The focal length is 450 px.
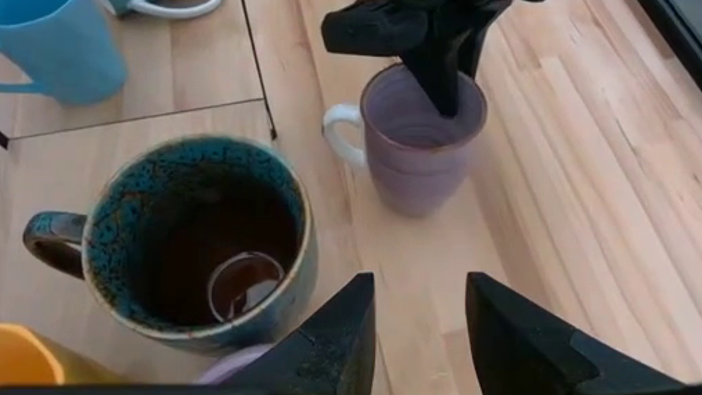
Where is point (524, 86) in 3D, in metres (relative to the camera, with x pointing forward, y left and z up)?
(0.448, -0.176, 0.112)

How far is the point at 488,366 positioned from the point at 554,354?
2.7cm

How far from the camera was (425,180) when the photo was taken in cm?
30.2

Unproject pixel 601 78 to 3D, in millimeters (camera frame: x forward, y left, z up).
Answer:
(454, -262, 124)

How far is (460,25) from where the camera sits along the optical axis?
0.858 ft

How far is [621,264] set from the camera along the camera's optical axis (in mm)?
354

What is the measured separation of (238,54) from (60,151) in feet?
0.62

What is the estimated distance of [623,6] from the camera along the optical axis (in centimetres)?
51.0

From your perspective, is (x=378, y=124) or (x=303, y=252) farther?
(x=378, y=124)

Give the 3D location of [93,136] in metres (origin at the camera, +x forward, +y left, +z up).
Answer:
(0.366, 0.200, 0.047)

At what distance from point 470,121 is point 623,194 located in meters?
0.19

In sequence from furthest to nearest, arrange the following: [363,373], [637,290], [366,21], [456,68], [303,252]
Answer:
[637,290] > [456,68] > [366,21] > [303,252] > [363,373]

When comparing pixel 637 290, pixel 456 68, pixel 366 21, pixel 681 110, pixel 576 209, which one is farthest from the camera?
pixel 681 110

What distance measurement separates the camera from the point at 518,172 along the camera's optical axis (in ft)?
1.31

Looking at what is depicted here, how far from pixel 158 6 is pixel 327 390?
20.27 inches

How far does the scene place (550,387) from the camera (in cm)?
6.1

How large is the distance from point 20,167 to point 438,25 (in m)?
0.32

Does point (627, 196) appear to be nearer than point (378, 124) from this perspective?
No

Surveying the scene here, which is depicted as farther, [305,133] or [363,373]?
[305,133]

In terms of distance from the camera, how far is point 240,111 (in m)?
0.38

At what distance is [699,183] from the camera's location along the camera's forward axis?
391mm

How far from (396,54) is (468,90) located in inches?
3.38

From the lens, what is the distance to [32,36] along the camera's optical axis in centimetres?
36.2
